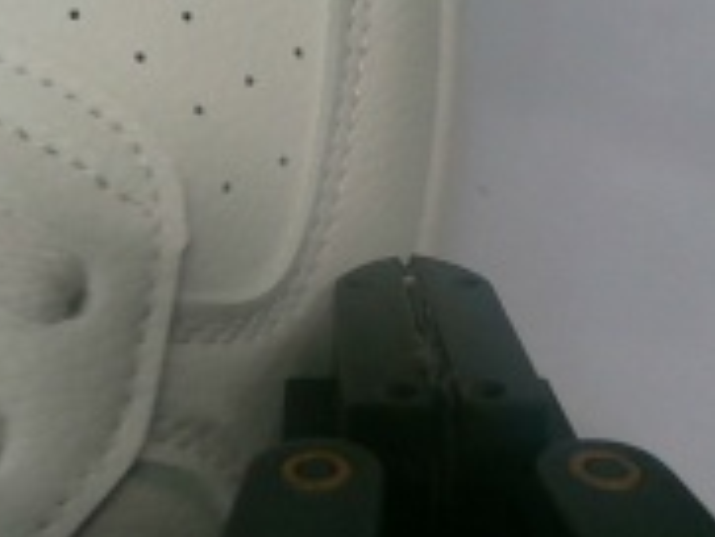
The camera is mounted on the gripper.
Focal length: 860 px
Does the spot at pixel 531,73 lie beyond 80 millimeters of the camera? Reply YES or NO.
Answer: YES
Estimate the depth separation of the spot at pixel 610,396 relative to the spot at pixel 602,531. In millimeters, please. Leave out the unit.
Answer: 87
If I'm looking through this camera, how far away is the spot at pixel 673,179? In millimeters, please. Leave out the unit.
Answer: 152
